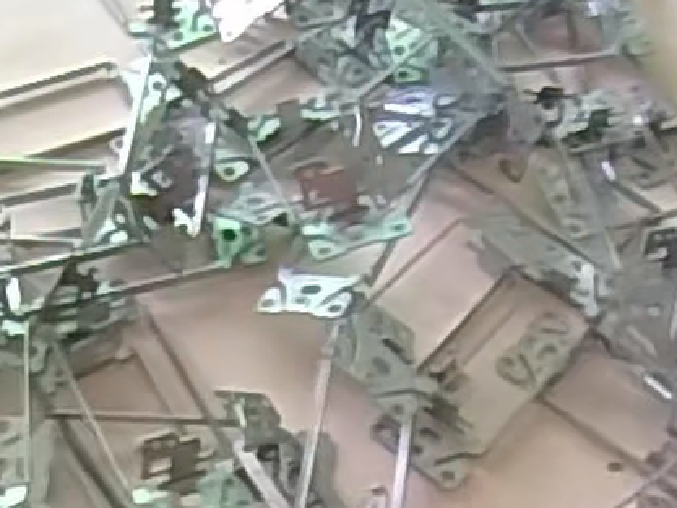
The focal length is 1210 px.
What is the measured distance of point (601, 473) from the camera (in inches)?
15.52

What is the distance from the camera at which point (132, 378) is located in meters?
0.40

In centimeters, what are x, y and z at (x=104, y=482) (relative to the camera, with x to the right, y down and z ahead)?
(-7.2, 7.0, 37.0)

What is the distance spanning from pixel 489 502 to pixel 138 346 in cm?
12.2

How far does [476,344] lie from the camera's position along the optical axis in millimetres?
412

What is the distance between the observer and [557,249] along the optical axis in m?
0.43

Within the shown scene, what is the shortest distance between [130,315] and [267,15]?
0.511 feet

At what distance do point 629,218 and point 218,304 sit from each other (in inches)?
5.97

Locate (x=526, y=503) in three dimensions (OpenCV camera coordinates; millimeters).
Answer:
(58, 78, 386)

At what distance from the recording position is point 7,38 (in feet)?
1.59

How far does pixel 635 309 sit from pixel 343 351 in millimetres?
108

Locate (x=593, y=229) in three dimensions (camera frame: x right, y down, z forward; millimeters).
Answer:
(91, -9, 442)

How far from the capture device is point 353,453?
1.271 ft

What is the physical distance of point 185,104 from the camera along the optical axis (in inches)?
17.73

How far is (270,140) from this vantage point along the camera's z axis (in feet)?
1.49

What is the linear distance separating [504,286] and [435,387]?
6.1cm

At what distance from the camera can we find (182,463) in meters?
0.35
